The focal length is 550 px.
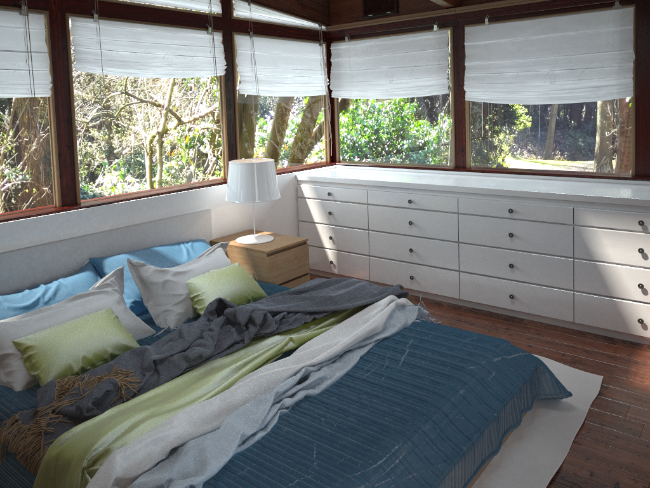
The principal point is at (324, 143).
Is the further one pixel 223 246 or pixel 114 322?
pixel 223 246

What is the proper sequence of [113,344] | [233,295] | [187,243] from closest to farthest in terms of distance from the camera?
1. [113,344]
2. [233,295]
3. [187,243]

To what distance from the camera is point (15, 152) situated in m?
3.20

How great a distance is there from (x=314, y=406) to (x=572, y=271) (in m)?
2.09

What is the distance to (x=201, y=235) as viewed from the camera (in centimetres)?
405

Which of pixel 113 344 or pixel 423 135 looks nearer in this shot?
pixel 113 344

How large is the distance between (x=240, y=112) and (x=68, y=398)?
8.90 ft

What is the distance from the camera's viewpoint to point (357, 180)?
4.49 m

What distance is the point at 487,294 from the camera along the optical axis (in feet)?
12.7

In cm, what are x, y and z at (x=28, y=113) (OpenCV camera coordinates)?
(-174, -18, 326)

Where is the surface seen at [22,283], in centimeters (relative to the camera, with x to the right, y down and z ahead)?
(-168, 78, 308)

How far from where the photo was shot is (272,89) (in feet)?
15.8

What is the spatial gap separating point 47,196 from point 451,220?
2.68 m

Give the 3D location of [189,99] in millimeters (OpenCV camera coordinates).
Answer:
(-1019, -330, 4165)

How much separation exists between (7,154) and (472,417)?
9.14ft

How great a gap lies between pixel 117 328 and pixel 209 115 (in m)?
1.98

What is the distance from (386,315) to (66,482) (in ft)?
5.14

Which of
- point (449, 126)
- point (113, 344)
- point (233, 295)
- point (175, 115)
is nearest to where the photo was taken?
point (113, 344)

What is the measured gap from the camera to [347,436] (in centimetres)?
198

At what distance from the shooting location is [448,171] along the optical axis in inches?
182

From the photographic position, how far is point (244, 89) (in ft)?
14.9

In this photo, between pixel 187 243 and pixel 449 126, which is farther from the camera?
pixel 449 126

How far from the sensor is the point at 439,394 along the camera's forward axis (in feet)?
7.39
